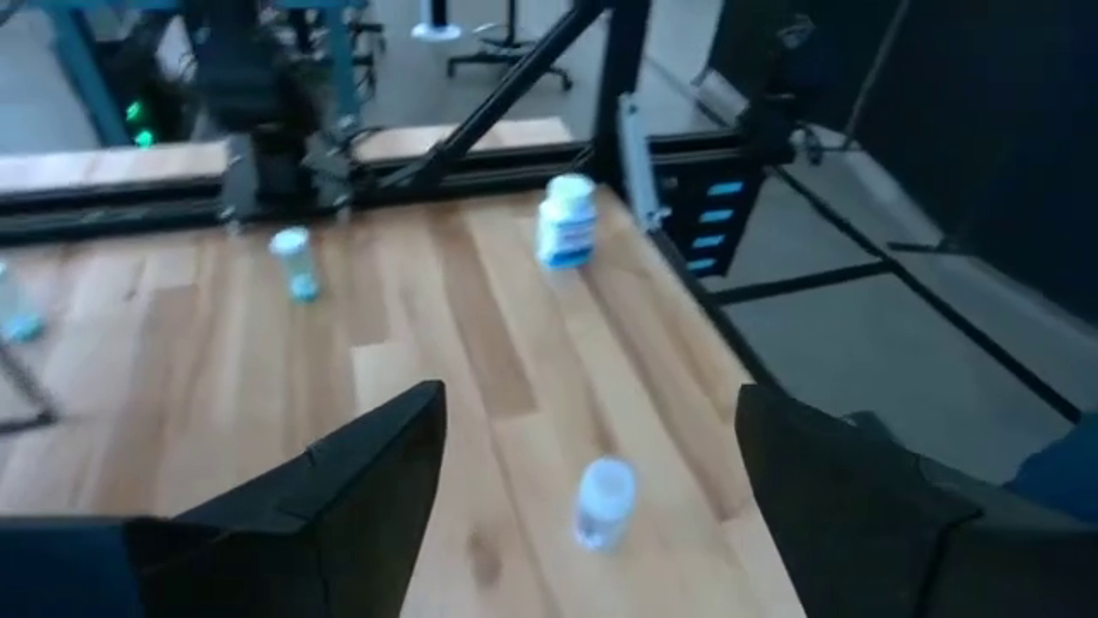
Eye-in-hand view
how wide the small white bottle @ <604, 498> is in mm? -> About 33 millimeters.
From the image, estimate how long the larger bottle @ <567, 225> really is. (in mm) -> About 92 millimeters.
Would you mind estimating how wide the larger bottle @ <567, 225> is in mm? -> About 54 millimeters.
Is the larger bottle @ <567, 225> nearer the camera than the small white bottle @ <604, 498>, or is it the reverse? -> The small white bottle.
